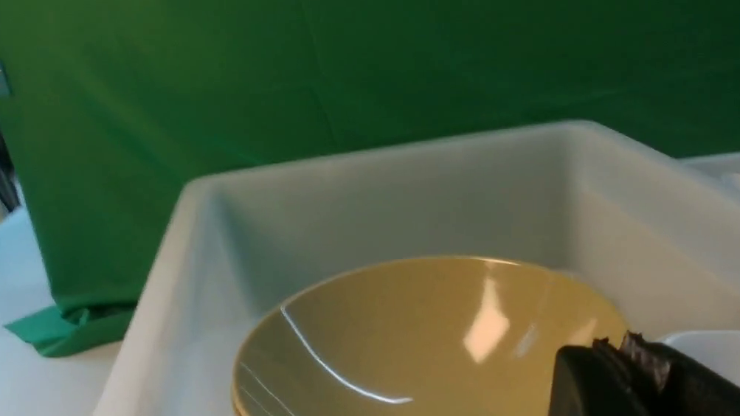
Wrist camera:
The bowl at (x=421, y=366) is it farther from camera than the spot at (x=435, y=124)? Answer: no
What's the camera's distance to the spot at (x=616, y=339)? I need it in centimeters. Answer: 37.6 centimeters
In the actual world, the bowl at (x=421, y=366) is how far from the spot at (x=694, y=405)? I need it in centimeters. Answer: 37.7 centimeters
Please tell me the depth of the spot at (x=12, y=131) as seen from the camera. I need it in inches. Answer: 26.5 inches
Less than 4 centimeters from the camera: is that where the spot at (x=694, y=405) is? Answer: no
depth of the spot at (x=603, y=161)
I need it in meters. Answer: 0.607 meters
